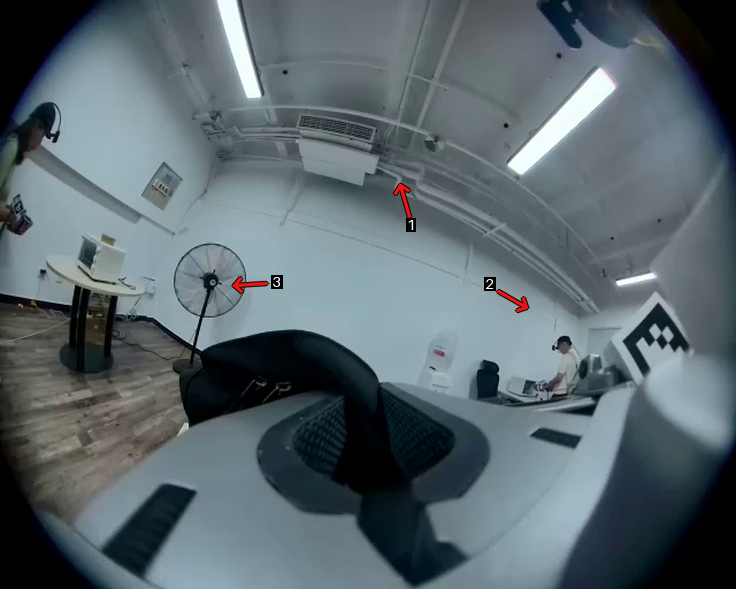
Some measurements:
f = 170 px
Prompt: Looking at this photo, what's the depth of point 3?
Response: Looks like 1.74 m.

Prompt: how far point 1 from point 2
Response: 2.93 m or so.

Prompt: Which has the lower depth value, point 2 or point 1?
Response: Point 1 is nearer.

